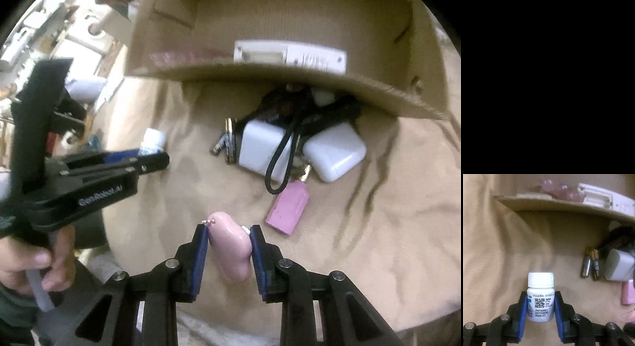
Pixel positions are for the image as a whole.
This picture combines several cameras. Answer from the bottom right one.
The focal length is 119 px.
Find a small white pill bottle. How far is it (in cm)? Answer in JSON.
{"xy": [541, 298], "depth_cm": 10.3}
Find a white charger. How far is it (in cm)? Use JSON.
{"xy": [618, 265], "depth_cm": 12.9}
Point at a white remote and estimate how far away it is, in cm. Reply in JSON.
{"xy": [605, 197], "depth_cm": 14.5}
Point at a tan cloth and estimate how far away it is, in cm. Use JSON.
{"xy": [468, 248], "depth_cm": 14.0}
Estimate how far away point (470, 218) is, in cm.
14.4
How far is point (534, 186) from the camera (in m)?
0.151
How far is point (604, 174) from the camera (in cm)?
14.4
